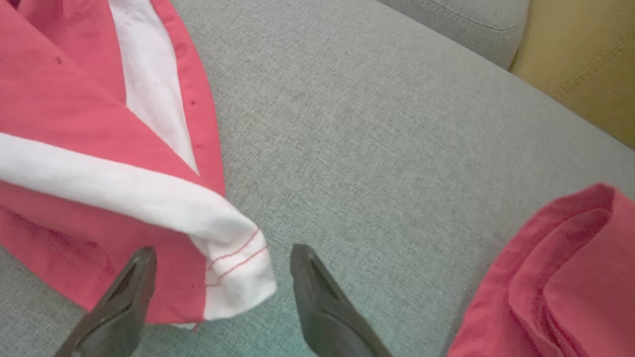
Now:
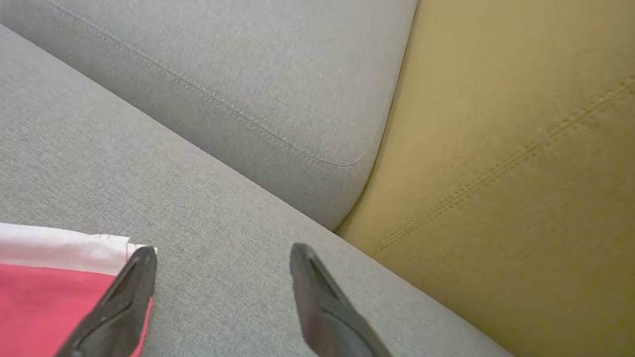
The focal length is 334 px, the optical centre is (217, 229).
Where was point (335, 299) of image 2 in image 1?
on the gripper
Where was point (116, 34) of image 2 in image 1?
out of view
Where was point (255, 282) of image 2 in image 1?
[461, 76]
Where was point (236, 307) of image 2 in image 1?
[451, 88]
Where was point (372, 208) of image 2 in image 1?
[530, 74]
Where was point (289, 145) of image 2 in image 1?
[443, 8]
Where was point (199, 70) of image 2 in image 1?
out of view
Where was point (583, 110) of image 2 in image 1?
out of view
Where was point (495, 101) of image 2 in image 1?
out of view
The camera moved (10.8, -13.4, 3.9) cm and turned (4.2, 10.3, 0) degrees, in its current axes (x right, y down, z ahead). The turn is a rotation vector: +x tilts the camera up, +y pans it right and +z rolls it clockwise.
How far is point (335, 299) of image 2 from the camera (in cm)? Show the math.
Same point in image 1: it moves with the camera, so can't triangulate
Estimated depth ≈ 8.5 cm
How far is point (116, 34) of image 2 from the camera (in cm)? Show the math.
Same point in image 1: out of view, so can't triangulate
Estimated depth ≈ 40.9 cm
